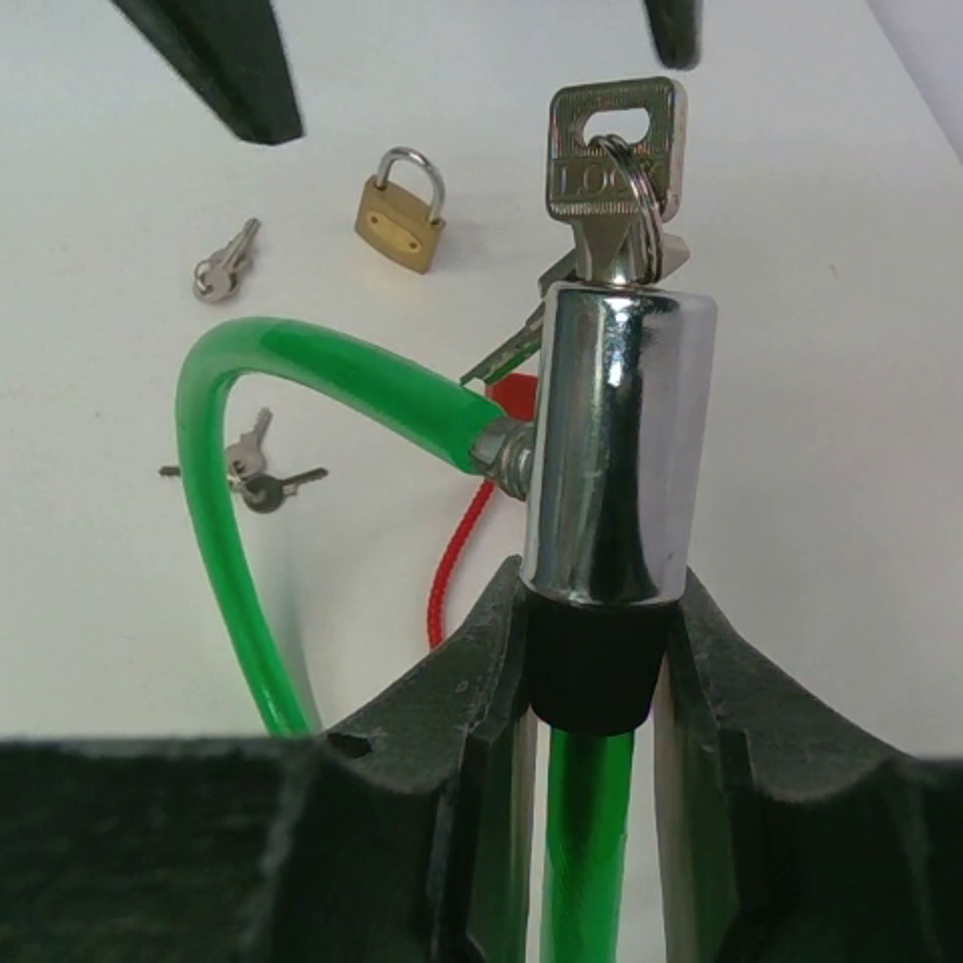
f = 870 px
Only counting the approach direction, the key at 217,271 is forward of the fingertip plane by 20.5 centimetres.
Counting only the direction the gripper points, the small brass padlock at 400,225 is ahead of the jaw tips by 24.1 centimetres.
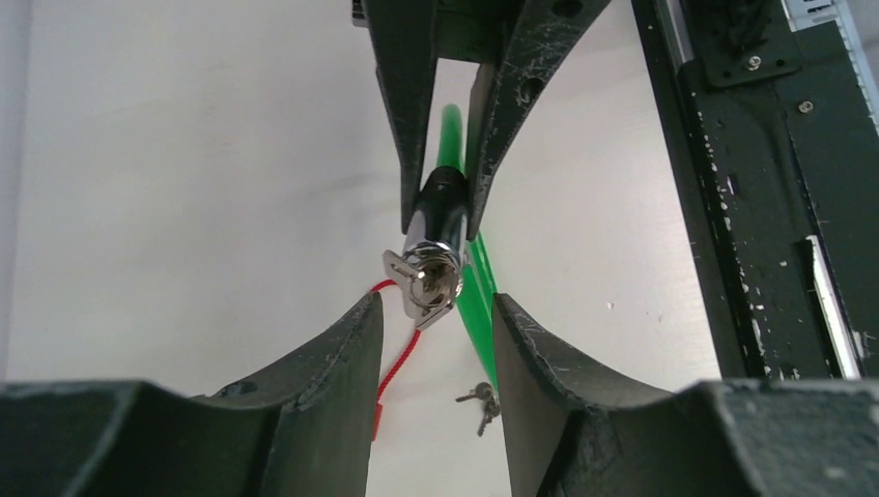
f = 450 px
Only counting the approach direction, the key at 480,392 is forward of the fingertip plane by 6.4 centimetres.
